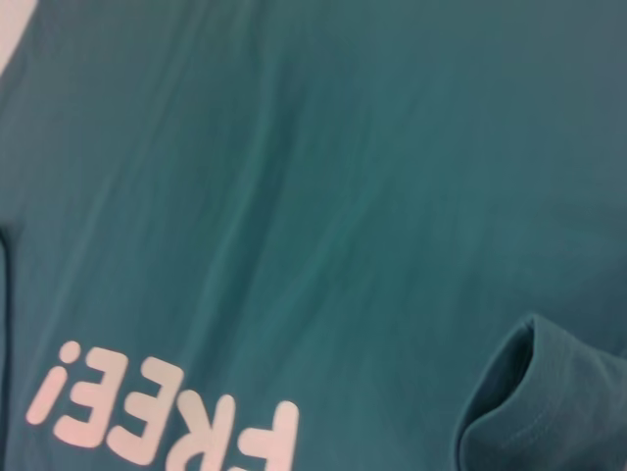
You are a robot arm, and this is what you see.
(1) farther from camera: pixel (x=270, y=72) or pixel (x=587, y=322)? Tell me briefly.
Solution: Probably pixel (x=270, y=72).
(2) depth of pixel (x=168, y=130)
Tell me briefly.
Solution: 41.7 cm from the camera.
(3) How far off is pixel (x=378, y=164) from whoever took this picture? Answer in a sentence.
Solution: That's 34.2 cm.
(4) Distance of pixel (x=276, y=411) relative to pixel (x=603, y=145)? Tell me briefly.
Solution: Roughly 21.2 cm.
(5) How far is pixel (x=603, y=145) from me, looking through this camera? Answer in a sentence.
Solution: I'd say 29.8 cm.
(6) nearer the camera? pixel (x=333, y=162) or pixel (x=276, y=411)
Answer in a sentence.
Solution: The nearer one is pixel (x=276, y=411).
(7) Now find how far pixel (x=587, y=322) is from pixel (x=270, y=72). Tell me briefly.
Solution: Around 25.4 cm.
